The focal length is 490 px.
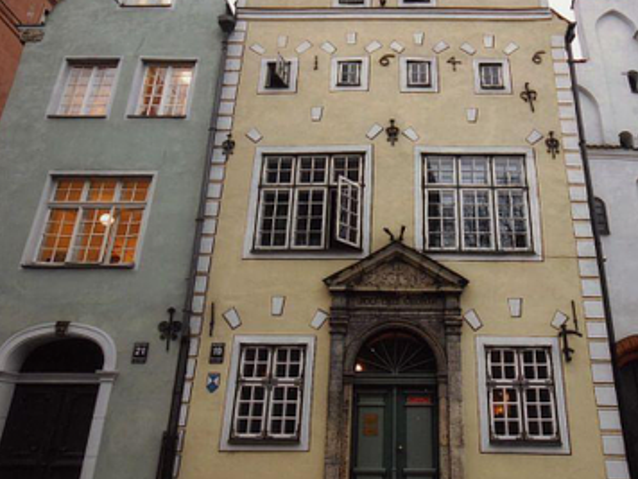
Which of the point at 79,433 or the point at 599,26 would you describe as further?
the point at 599,26

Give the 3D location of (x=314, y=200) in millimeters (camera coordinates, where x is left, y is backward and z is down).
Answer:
(20, -11206, -904)

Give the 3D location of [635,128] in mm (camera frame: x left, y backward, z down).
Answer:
(-9833, -13728, -3439)

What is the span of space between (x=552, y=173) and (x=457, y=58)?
12.4ft

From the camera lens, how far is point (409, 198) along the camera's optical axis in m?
10.7

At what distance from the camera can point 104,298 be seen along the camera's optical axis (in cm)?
1111

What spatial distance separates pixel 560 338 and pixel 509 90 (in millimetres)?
5856

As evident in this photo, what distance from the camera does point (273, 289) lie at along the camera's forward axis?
34.8 ft

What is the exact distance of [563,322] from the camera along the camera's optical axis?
9245 mm

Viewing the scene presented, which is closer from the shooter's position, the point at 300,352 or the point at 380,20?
the point at 300,352

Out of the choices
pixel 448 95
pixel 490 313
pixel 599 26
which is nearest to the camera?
pixel 490 313

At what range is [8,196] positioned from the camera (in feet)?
40.6

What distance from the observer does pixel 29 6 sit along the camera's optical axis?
72.9 feet

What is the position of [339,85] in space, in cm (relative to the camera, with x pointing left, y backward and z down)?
(-56, -1197, -379)

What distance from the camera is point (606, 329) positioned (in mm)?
9087

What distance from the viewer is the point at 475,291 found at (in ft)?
32.2

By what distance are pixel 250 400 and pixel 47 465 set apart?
4.02 meters

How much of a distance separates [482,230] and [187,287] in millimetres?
6292

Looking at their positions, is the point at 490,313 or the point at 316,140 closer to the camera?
the point at 490,313

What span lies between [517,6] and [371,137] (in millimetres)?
5513

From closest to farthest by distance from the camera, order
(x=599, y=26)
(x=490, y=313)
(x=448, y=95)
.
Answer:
(x=490, y=313) → (x=448, y=95) → (x=599, y=26)

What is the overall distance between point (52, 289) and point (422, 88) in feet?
29.8

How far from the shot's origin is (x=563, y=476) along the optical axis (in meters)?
8.58
